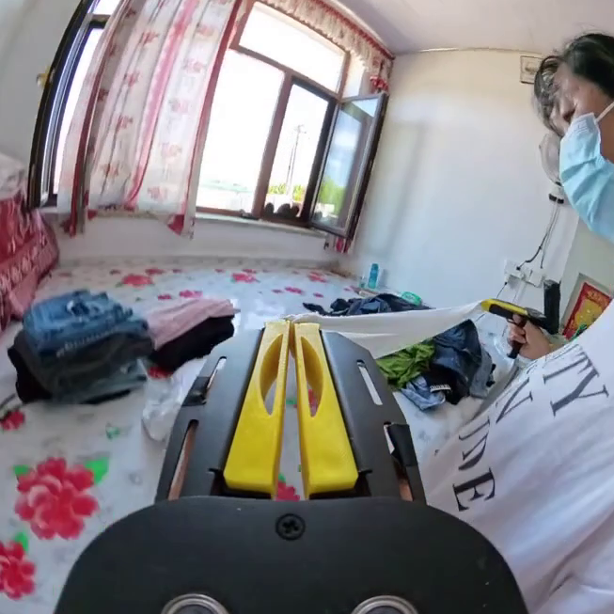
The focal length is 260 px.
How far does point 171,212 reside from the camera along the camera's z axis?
179.1 cm

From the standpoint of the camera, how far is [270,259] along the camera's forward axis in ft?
8.348

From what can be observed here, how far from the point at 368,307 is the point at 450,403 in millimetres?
677

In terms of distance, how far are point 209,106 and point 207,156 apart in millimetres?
454

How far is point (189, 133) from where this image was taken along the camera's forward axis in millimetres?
1635

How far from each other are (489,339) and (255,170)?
2562mm

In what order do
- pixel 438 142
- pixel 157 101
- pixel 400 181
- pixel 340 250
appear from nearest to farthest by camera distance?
1. pixel 157 101
2. pixel 438 142
3. pixel 400 181
4. pixel 340 250

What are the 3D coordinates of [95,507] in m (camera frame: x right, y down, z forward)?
(-0.426, 0.400, 0.325)

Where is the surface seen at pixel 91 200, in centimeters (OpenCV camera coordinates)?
(-149.2, -76.9, 139.4)

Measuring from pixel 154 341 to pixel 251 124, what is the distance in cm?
219.6

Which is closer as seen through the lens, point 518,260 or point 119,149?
point 119,149

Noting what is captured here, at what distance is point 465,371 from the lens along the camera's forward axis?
1096mm

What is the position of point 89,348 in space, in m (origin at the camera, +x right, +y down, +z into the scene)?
(-0.556, 0.099, 0.533)

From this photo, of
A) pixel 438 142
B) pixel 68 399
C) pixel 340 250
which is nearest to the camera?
pixel 68 399

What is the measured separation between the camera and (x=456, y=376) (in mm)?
1024

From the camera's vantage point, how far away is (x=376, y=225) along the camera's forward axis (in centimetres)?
265.5

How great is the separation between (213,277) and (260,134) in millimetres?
1471

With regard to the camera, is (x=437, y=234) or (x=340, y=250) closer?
(x=437, y=234)

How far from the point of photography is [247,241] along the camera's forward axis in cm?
231.5

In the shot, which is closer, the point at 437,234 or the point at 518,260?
the point at 518,260

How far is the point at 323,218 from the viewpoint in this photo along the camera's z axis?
2.868 meters

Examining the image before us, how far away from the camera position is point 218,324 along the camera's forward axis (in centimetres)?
94.0

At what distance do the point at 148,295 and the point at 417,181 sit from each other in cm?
244.6
